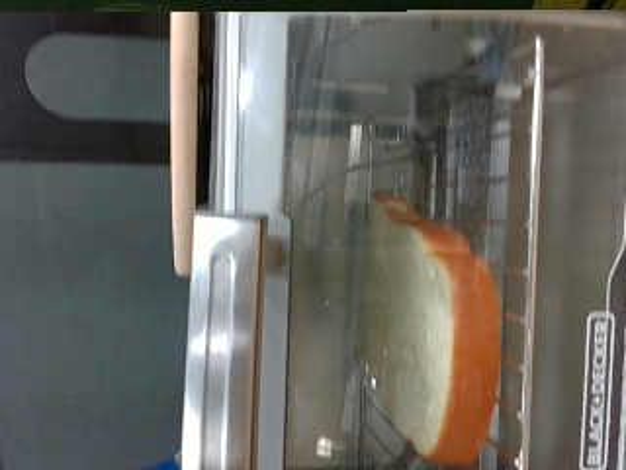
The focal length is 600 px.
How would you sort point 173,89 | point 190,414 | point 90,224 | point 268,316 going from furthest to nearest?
point 90,224
point 173,89
point 268,316
point 190,414

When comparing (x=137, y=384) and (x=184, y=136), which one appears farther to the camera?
(x=137, y=384)

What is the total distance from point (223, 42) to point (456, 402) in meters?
0.168

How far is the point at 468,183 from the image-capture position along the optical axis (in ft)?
0.786

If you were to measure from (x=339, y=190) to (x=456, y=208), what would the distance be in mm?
48

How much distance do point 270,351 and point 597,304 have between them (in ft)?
0.411

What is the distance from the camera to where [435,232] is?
24.2 cm

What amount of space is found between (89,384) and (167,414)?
0.080 m

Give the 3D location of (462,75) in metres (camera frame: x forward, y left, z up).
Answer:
(0.232, -0.054, 0.061)

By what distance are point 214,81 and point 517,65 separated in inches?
4.80

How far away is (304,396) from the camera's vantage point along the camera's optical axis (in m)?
0.240

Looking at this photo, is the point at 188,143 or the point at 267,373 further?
the point at 188,143

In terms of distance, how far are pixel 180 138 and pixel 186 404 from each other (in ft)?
0.466

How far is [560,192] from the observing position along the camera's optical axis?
229 millimetres

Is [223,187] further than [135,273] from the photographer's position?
No

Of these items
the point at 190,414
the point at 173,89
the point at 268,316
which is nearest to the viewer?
the point at 190,414

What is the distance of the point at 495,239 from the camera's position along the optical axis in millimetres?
236

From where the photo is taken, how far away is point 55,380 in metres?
0.548

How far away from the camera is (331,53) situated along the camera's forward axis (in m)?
0.223

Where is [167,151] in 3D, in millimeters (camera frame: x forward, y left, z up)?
(409, 106, 56)

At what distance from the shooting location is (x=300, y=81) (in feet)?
0.730

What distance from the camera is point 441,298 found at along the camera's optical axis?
0.800 ft

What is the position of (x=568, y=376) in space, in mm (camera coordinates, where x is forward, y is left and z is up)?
(229, -93, -54)
